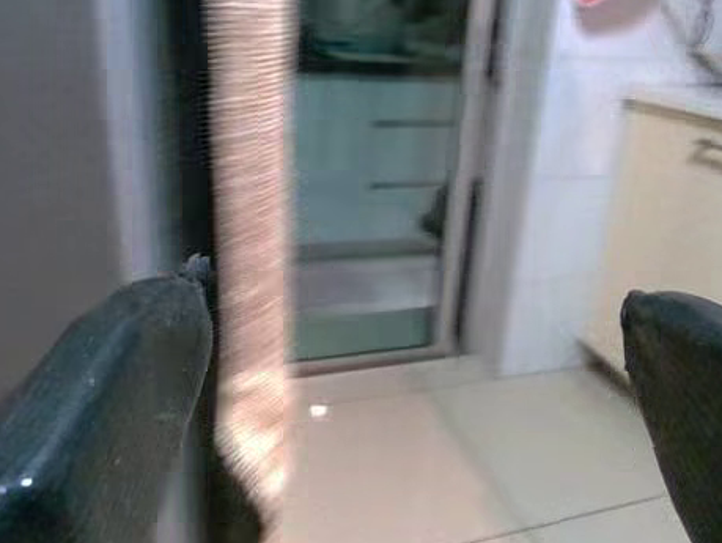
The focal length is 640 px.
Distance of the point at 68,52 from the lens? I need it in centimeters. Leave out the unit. 15.5
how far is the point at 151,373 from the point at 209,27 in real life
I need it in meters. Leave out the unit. 0.109
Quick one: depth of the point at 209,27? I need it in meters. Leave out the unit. 0.157
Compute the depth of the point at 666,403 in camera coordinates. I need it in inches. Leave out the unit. 3.4
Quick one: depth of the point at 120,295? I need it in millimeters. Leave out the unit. 85
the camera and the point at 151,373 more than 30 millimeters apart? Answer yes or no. yes
